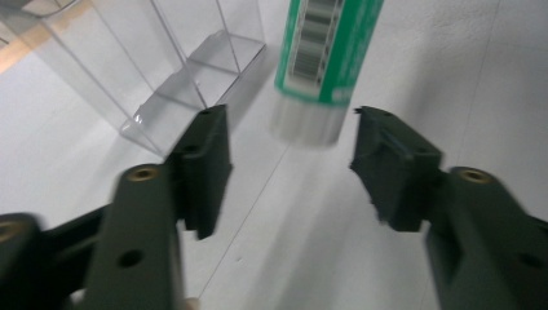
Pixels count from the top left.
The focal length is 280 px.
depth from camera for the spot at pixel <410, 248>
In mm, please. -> 134
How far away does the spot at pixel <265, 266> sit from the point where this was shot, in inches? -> 5.5
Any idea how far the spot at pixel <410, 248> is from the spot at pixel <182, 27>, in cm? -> 16.4
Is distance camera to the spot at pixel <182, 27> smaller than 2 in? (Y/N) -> N.
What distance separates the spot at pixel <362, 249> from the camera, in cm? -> 13.7
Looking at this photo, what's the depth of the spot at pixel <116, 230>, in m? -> 0.061
